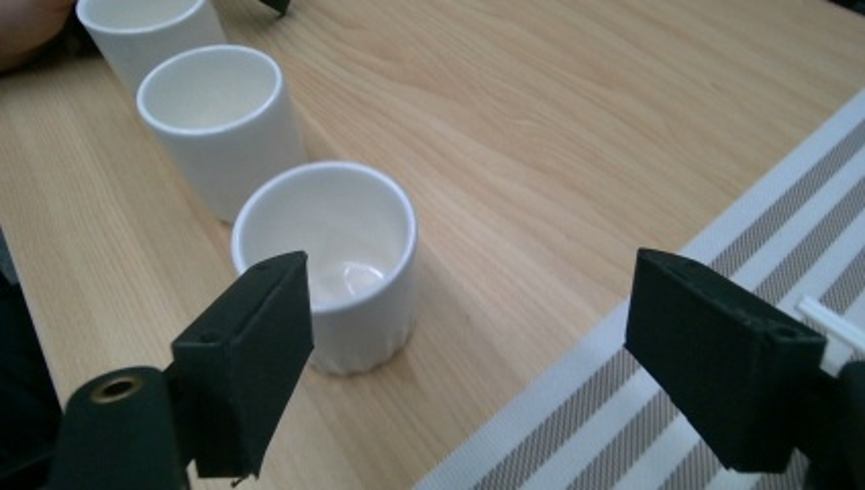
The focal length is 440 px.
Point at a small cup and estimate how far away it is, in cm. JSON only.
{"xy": [215, 96], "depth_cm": 21.9}
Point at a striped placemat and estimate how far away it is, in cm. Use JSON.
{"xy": [592, 433], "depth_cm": 18.2}
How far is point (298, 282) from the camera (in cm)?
8.8
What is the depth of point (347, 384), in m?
0.190
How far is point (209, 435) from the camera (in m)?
0.065
